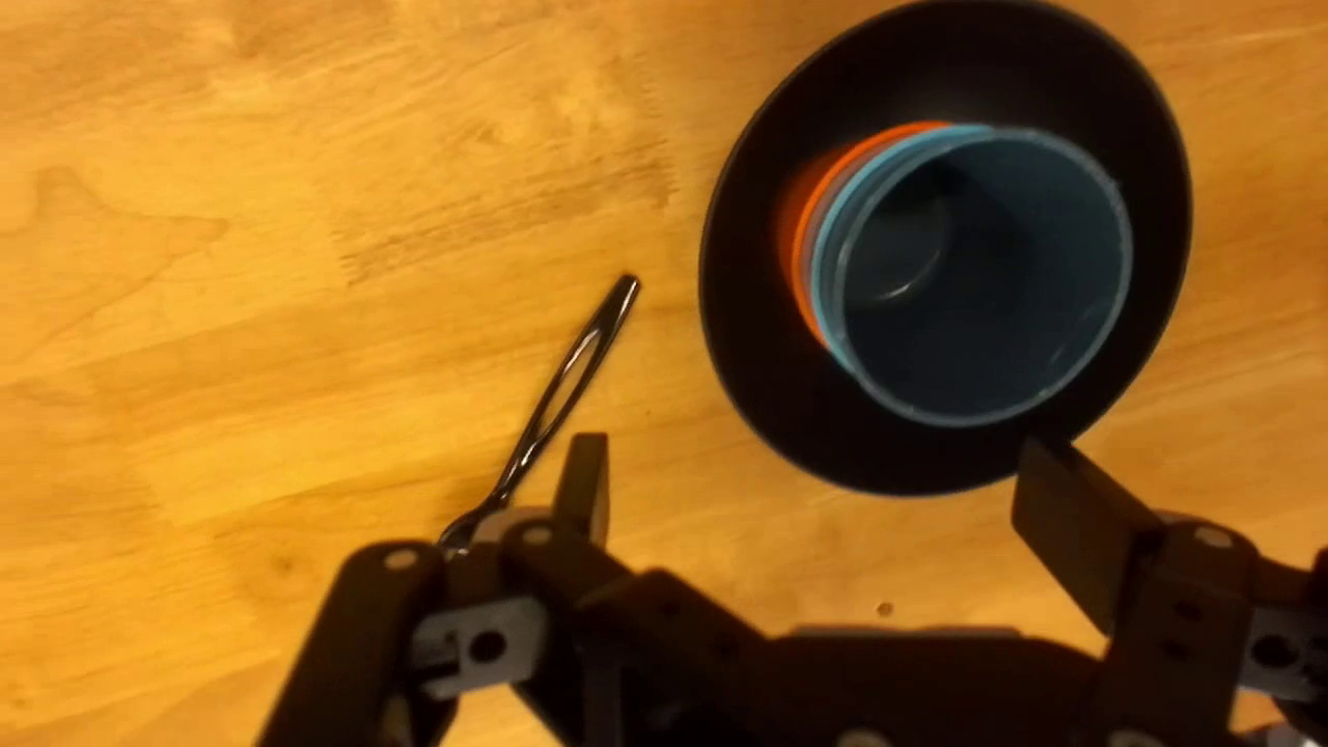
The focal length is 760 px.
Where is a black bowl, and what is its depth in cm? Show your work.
Location: (961, 60)
Edge pixels: (702, 247), (1188, 247)
Size in pixels = 1188 - 702 = 486 px
Physical size: about 16.3 cm
Depth = focal length * physical size / size in pixels = 760 * 16.3 / 486 = 25.5 cm
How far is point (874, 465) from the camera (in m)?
0.290
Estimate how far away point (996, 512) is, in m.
0.370
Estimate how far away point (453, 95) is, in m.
0.282
